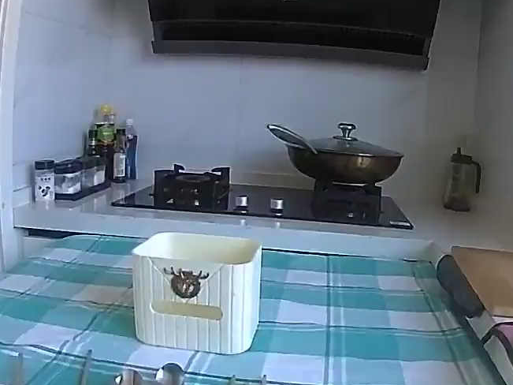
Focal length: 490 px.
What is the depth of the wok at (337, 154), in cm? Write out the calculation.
Actual size ≈ 30.1 cm
Endpoints: (288, 154), (402, 154)
Apparent size = 402 - 288 = 114 px
Distance from the camera = focal length × actual size / apparent size = 490 × 30.1 / 114 = 129.4 cm
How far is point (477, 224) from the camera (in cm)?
127.3
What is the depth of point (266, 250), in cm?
106.8
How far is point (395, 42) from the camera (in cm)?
138.9
